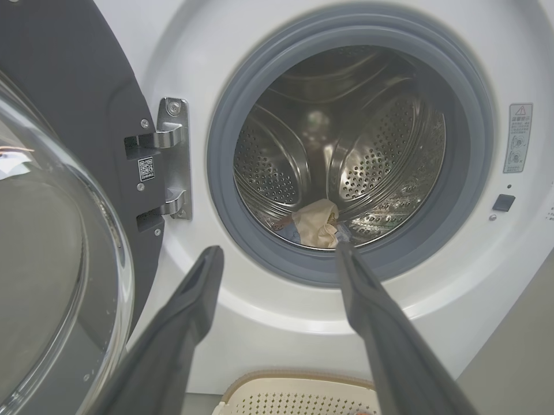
Distance between the point at [385, 40] and the point at [526, 135] please
[mm] Digits only.

201

Could you estimate how far the point at [117, 87] is from the camera, in mm? Digits only.

218

How far from the camera would you say the point at [526, 135] is, in mm? Digits only.

304

What is the distance between the camera and the point at [501, 15], in mm? Digits only.

247

Estimate depth: the point at [79, 132]. [mm] Digits only.

203

